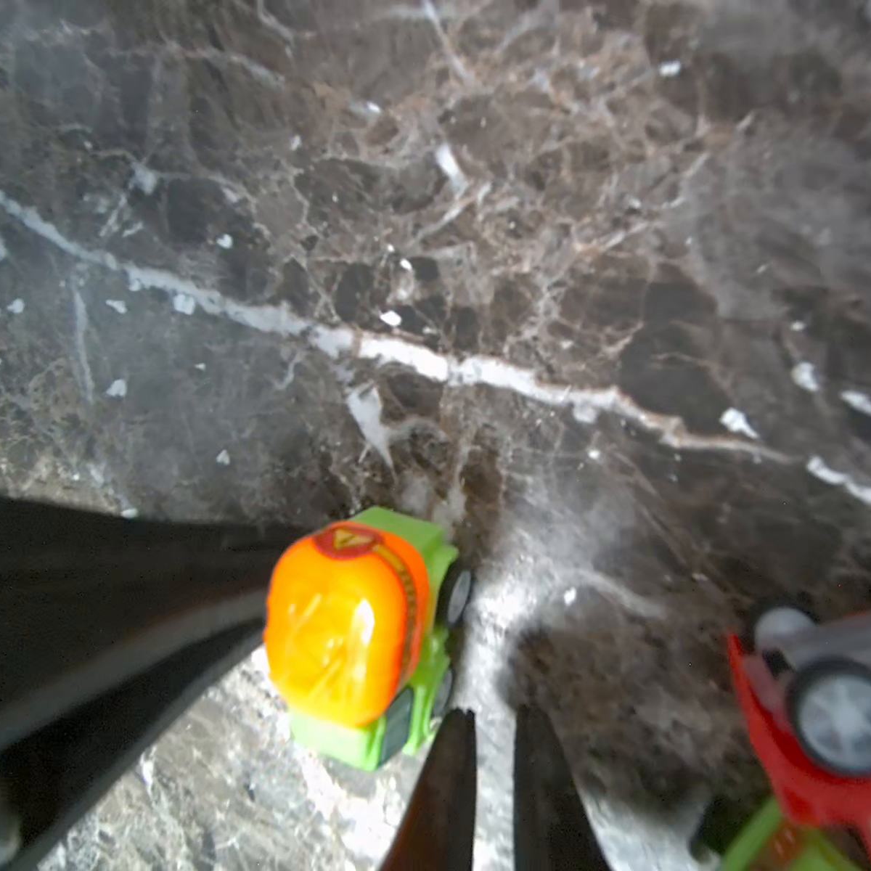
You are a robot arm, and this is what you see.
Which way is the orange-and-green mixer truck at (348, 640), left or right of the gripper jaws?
left
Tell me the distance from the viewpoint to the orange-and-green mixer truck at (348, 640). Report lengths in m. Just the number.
0.078
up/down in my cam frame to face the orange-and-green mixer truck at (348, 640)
up
